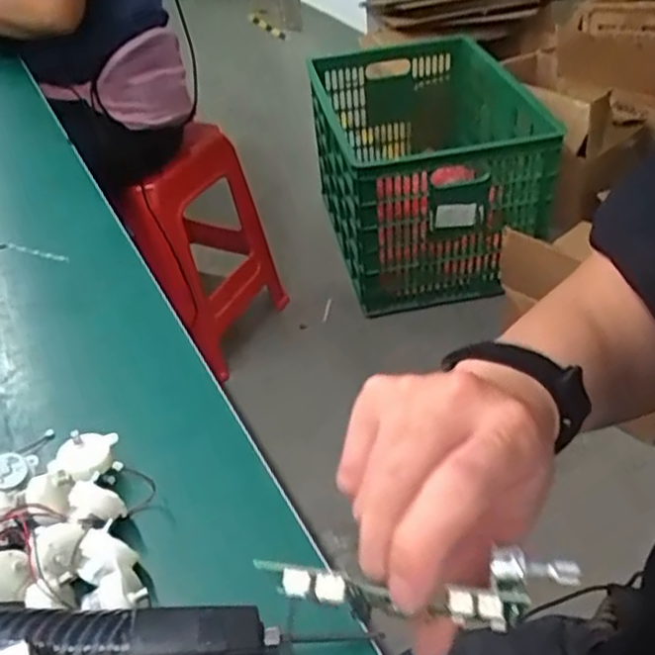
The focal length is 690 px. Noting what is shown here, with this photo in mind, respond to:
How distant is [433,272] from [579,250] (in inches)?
12.92

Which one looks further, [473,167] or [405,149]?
[405,149]

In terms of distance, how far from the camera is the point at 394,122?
202.8cm

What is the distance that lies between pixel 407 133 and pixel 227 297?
34.08 inches

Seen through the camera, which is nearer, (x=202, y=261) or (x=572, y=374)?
(x=572, y=374)

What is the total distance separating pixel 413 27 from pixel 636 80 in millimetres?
800

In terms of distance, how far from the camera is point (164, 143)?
1.288m

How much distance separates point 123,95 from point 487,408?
1.091 m

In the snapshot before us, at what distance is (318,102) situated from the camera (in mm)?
1872

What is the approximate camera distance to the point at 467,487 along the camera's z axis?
21.5cm

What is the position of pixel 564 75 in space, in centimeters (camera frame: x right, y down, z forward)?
(62.0, -65.9, 180.8)

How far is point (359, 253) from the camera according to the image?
157.6 cm

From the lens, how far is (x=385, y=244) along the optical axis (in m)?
1.548

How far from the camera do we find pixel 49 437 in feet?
1.594

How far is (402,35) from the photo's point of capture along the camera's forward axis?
234.9 cm

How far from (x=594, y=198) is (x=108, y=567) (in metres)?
1.639

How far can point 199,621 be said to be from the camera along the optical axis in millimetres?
346

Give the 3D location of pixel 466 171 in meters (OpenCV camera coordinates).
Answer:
(0.295, -0.330, 1.464)

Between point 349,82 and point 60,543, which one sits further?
point 349,82

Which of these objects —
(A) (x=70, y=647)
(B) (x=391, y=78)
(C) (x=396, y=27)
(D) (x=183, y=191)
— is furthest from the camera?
(C) (x=396, y=27)

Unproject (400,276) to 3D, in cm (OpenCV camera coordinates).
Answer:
(16.9, -11.8, 160.6)

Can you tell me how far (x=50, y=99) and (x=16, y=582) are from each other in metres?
1.011

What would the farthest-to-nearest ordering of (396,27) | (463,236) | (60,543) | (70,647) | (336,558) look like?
1. (396,27)
2. (463,236)
3. (336,558)
4. (60,543)
5. (70,647)
